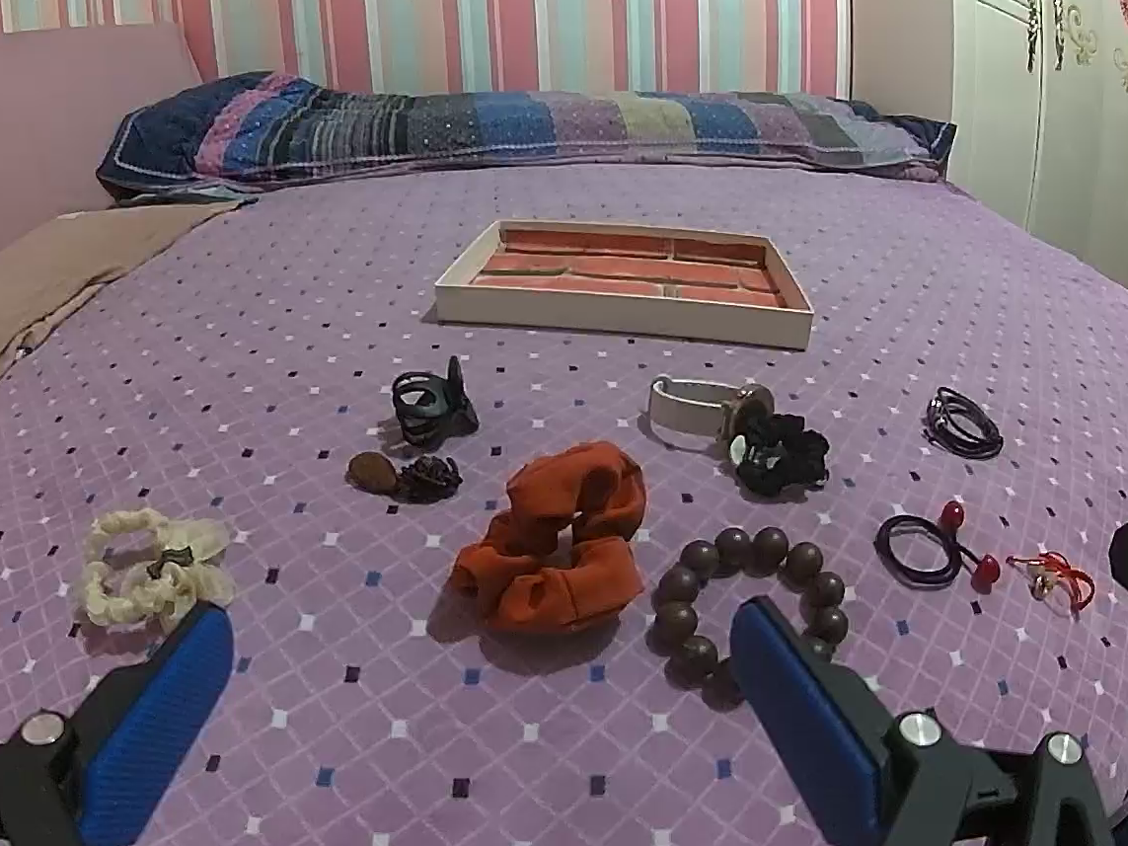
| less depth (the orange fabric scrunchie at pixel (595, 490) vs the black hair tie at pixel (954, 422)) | orange fabric scrunchie |
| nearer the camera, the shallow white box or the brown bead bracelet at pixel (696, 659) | brown bead bracelet |
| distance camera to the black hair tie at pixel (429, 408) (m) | 0.363 |
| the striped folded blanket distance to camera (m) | 1.304 |
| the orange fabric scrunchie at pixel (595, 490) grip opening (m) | 0.097 |
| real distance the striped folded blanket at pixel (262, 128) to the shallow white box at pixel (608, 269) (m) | 1.096 |
